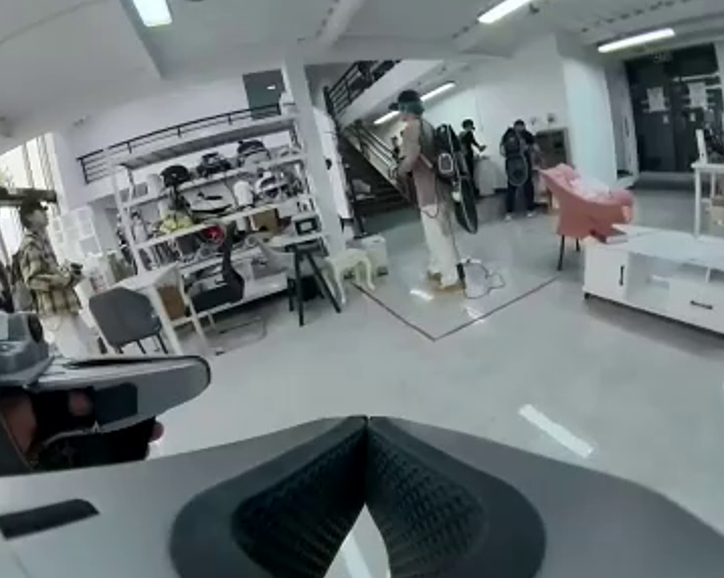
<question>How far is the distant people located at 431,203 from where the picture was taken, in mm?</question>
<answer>2373 mm</answer>
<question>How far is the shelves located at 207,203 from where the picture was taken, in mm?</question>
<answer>2832 mm</answer>
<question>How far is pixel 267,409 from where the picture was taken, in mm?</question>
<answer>1618 mm</answer>
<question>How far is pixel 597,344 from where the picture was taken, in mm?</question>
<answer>1399 mm</answer>
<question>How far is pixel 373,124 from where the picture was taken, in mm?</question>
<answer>5392 mm</answer>
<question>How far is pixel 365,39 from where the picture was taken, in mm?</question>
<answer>3208 mm</answer>
